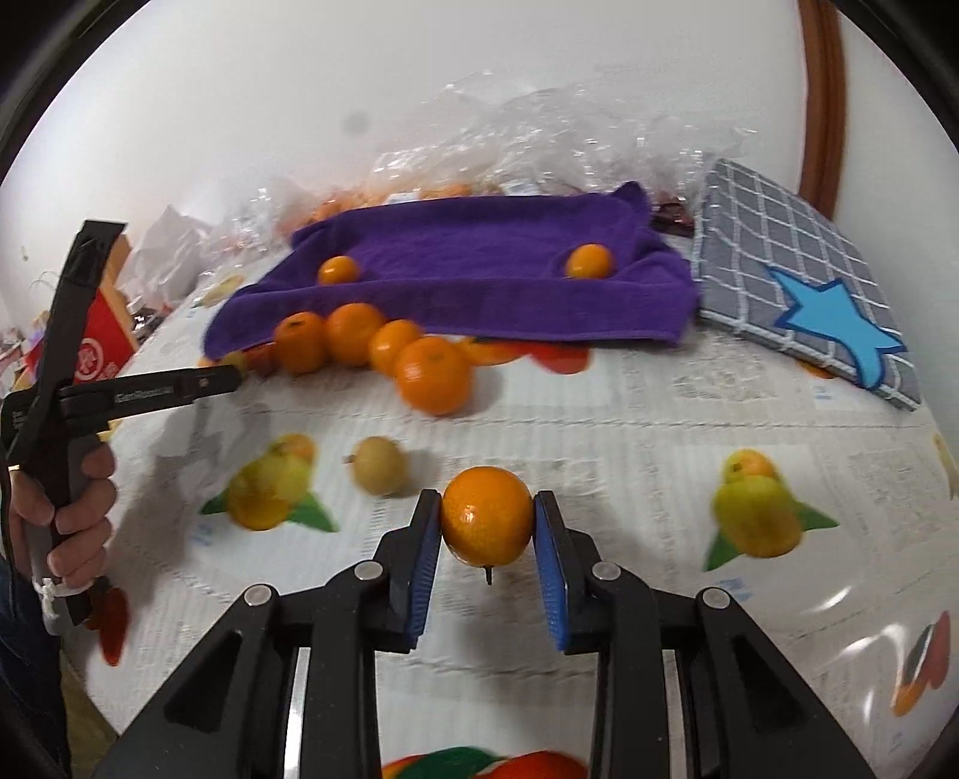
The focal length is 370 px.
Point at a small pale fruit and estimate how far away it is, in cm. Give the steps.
Location: (381, 471)
Edge pixels: (367, 437), (390, 494)
Size in pixels = √((390 − 367)² + (494 − 437)²) = 61 px
Physical size ≈ 2.6 cm
Distance = focal length × physical size / size in pixels = 370 × 2.6 / 61 = 15.8 cm
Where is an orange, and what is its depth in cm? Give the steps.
Location: (431, 374)
Edge pixels: (394, 376), (472, 376)
Size in pixels = 472 − 394 = 78 px
Physical size ≈ 3.9 cm
Distance = focal length × physical size / size in pixels = 370 × 3.9 / 78 = 18.5 cm
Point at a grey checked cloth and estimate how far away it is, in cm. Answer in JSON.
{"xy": [754, 225], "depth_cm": 27.4}
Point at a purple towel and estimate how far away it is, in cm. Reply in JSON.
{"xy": [464, 266], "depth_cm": 30.5}
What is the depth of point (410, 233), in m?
0.377
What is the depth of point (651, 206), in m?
0.323
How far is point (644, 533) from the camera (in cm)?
13.7
